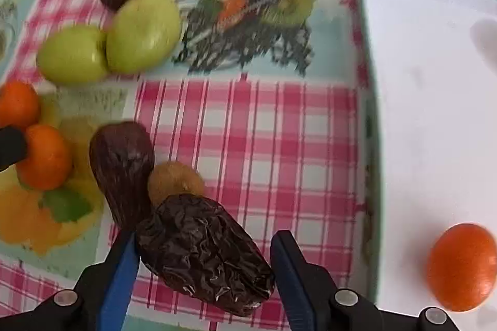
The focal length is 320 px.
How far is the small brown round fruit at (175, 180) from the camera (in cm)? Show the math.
Actual size ≈ 2.4 cm
Edge pixels: (147, 187), (199, 175)
Size in the image = √((199 − 147)² + (187 − 175)²) = 53 px
Distance = focal length × actual size ÷ size in the image = 320 × 2.4 ÷ 53 = 14.5 cm
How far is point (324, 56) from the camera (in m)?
0.162
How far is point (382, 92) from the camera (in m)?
0.146
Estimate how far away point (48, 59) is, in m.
0.167
